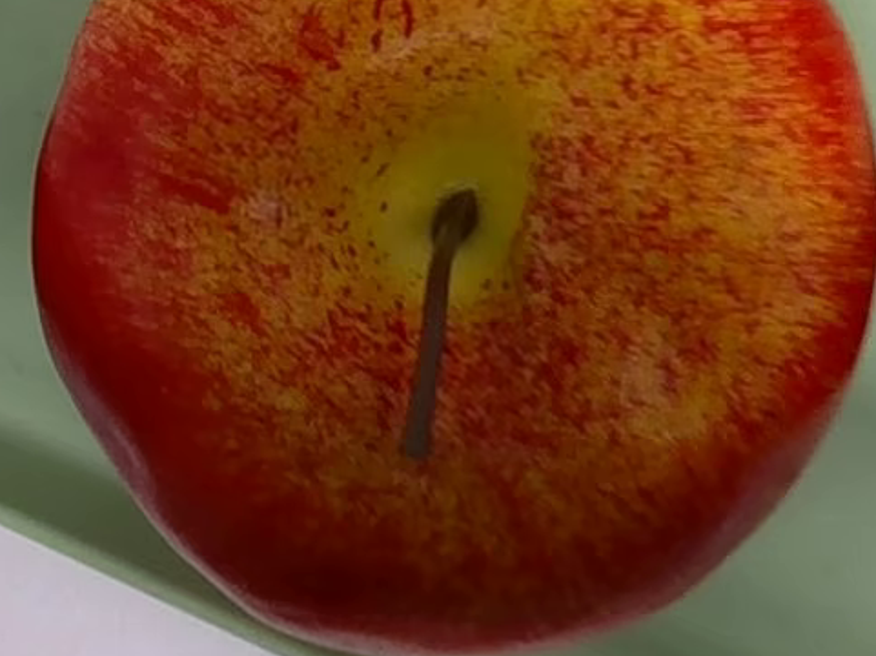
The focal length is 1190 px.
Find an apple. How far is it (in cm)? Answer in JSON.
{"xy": [456, 228], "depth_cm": 9.3}
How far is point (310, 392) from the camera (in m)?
0.096
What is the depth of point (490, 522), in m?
0.094
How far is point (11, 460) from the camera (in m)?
0.170
